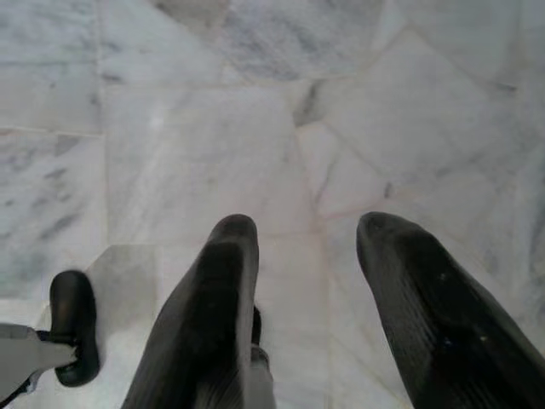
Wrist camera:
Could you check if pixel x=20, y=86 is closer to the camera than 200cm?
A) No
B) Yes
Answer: B) Yes
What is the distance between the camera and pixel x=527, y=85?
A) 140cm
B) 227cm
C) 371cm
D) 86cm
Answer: D) 86cm
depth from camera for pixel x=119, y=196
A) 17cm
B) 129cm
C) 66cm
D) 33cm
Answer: C) 66cm
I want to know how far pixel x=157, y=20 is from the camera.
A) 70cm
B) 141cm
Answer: A) 70cm
